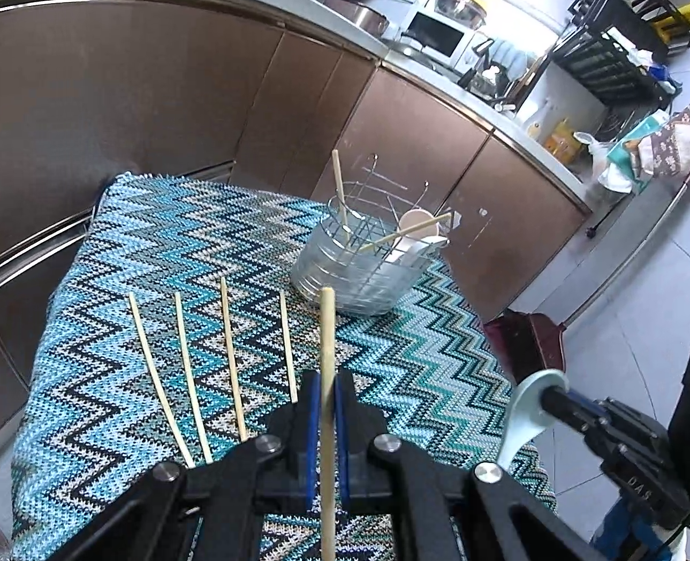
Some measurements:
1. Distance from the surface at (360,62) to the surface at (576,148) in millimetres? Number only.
1081
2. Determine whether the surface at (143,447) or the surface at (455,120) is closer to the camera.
surface at (143,447)
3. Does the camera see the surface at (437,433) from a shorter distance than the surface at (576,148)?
yep
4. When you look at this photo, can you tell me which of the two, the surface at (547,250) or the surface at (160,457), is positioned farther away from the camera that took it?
surface at (547,250)
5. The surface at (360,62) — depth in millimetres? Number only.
850
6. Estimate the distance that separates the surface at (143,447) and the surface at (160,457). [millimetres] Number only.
16
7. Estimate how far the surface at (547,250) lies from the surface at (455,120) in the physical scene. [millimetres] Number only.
567
